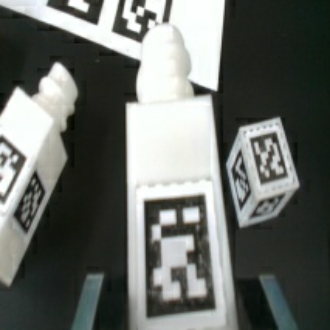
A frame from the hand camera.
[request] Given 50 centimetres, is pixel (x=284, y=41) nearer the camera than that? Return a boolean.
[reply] true
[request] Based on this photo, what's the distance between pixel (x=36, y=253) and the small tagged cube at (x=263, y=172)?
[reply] ~0.152 metres
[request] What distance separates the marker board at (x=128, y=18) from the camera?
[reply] ~0.222 metres
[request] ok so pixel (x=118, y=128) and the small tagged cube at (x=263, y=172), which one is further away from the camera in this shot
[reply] pixel (x=118, y=128)
